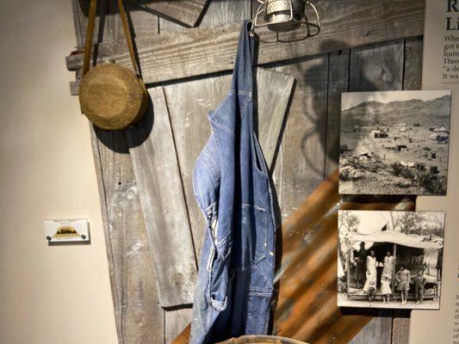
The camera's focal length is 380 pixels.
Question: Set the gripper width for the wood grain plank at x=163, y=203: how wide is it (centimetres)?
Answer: 13.8 centimetres

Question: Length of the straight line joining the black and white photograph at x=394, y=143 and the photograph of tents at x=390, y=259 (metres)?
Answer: 0.377 metres

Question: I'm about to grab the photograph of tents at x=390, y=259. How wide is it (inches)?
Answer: 13.4 inches

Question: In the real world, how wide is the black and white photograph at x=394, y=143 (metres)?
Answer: 0.362 metres

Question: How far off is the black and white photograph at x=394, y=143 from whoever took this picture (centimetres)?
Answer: 118.1 centimetres

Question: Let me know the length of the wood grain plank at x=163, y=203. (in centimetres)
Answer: 71.7 centimetres

